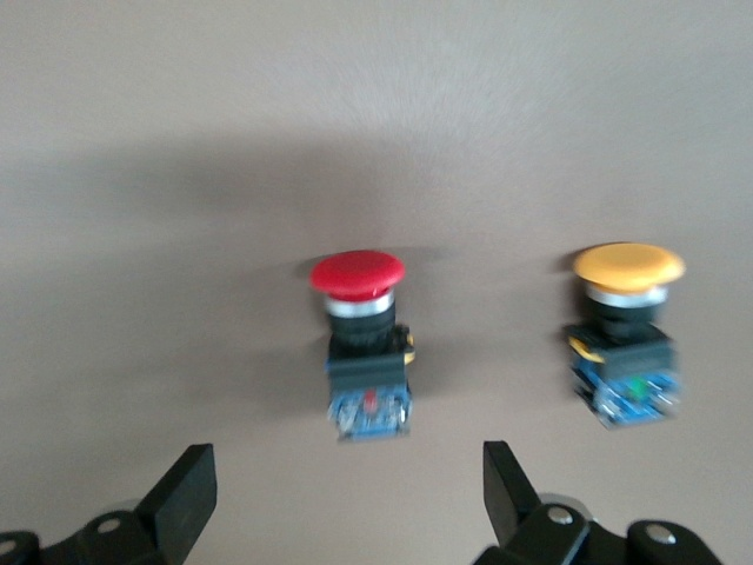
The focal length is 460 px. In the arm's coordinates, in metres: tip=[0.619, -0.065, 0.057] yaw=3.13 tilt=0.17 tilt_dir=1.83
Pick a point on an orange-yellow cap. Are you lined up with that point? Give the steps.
Orange-yellow cap: at (630, 266)
Spot straight below the gripper: (349, 411)
Gap right in the picture ≈ 0.116 m
Gap up in the picture ≈ 0.058 m
Picture right, in the arm's axes = (cos(yaw), sin(yaw)) = (cos(3.13), sin(3.13)) = (-1.000, 0.012)
Picture up, in the arm's axes = (-sin(yaw), cos(yaw)) = (-0.012, -1.000)
Move = gap right × picture right + gap up × picture up = 0.116 × (-1.000, 0.012) + 0.058 × (-0.012, -1.000) = (-0.117, -0.057) m
Goal = tip + move = (0.619, -0.065) + (-0.117, -0.057) = (0.502, -0.122) m
Distance to move = √((-0.117)² + (-0.057)²) = 0.130 m
Lined up (within 0.02 m)? 0.130 ≥ 0.02, so no
